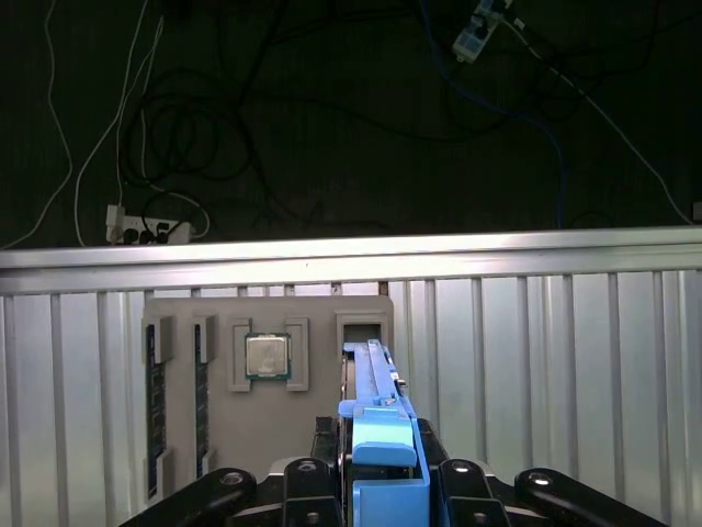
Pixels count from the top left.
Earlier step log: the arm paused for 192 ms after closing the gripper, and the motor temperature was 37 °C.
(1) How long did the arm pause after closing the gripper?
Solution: 192 ms
(2) To grasp the processor chip at <265, 356>, what opening width is needed? (in mm)
Solution: 36 mm.
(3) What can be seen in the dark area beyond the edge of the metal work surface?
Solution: Loose cables and power strips lie in the dark area beyond the edge.
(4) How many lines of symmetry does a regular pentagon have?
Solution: A regular pentagon has five lines of symmetry.
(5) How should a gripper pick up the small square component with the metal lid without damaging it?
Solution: Hold it gently by its opposite edges and avoid touching its underside.
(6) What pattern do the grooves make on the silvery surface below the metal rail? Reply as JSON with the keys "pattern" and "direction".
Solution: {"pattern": "parallel stripes", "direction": "vertical"}
